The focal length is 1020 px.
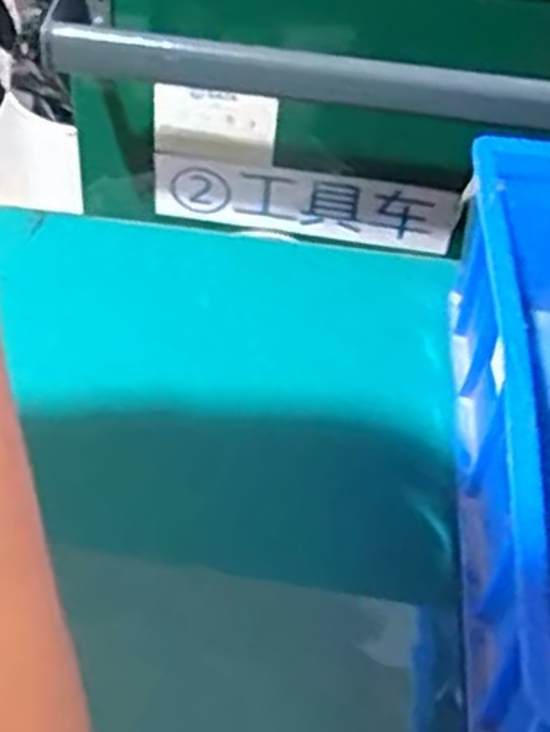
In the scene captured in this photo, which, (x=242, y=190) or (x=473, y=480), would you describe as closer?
(x=473, y=480)

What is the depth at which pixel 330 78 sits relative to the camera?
703 millimetres

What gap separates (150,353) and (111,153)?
320mm

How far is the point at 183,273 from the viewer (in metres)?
0.689

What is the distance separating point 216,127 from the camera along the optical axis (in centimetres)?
83.2

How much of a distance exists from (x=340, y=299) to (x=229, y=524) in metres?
0.187

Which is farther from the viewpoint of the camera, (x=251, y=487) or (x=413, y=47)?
(x=413, y=47)

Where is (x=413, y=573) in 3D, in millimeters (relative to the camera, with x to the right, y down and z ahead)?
(71, 107, 559)

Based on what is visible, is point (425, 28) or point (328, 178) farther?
point (328, 178)

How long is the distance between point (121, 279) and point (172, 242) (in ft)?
0.193

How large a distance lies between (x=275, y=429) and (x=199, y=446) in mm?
47

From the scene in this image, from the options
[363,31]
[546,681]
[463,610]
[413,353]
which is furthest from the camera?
[363,31]

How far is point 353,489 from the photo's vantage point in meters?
0.591

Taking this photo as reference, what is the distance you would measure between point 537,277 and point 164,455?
0.897 ft

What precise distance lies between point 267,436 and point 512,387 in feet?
0.579

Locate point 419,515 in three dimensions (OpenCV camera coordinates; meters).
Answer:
(0.078, 0.080, 0.582)

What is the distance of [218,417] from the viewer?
62.0 centimetres

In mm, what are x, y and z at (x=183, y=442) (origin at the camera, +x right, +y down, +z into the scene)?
(-55, 44, 605)

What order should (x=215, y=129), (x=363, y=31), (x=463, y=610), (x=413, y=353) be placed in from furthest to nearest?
(x=215, y=129)
(x=363, y=31)
(x=413, y=353)
(x=463, y=610)

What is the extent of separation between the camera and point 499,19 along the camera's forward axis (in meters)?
0.717

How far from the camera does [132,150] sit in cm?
87.7

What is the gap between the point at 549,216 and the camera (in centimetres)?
63.8

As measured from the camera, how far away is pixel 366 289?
2.276 ft
